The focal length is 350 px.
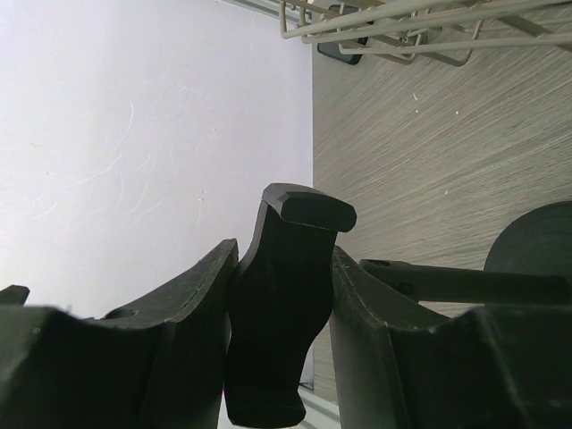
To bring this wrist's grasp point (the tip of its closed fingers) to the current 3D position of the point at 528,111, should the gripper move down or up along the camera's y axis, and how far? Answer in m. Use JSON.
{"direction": "up", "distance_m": 0.093}

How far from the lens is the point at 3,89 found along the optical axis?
0.505 metres

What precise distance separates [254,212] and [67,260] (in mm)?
287

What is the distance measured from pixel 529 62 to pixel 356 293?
26.3 cm

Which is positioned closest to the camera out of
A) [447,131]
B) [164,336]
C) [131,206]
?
[164,336]

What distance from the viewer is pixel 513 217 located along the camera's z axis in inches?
9.94

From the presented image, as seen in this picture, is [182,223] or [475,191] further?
[182,223]

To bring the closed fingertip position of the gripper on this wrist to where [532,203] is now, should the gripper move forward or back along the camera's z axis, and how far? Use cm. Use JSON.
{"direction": "forward", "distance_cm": 9.2}

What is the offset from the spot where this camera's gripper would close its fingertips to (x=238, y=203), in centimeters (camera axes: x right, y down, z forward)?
(-8.2, -3.6, 45.3)

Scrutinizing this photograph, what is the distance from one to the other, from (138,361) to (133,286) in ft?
1.653

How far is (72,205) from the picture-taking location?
0.503 m

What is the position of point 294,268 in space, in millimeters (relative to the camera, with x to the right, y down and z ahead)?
(2, 18, 113)

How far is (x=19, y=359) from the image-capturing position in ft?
0.111

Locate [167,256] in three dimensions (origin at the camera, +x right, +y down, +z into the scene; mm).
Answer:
(-184, 66, 536)

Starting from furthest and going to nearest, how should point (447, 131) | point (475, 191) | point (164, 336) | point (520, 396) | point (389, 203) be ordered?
point (389, 203) → point (447, 131) → point (475, 191) → point (164, 336) → point (520, 396)

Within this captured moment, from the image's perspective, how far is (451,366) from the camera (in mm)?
46

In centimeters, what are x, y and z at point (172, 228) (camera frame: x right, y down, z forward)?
(-18.0, 2.2, 55.0)

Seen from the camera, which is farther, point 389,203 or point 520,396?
point 389,203

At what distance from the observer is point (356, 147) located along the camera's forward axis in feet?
1.535

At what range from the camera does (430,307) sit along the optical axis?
31.8cm

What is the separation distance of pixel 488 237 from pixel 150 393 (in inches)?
10.85

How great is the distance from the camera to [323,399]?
46.5 cm

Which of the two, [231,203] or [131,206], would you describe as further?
[231,203]

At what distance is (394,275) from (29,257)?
0.507 m

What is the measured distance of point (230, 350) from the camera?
112 mm

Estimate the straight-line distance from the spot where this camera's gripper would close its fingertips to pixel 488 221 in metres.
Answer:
0.201

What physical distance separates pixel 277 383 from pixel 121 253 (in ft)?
1.525
